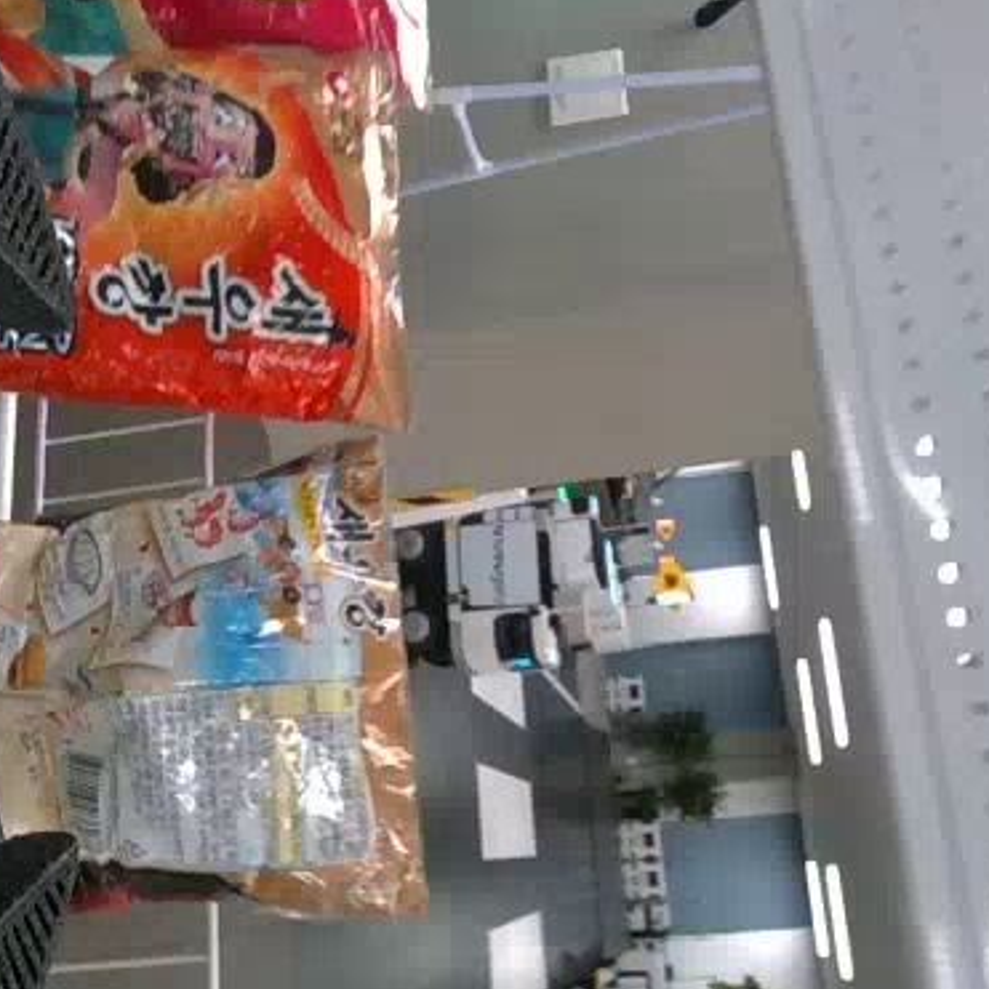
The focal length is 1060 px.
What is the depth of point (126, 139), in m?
0.39
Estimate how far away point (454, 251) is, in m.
1.61
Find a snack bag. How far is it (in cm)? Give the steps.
Position in the image: (219, 195)
Edges: (109, 400), (130, 60)
Size in pixels = sqrt((130 - 109)^2 + (400 - 60)^2) = 341 px
Physical size ≈ 12.9 cm
Distance = focal length * physical size / size in pixels = 1060 * 12.9 / 341 = 40.1 cm
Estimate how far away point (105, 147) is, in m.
0.39
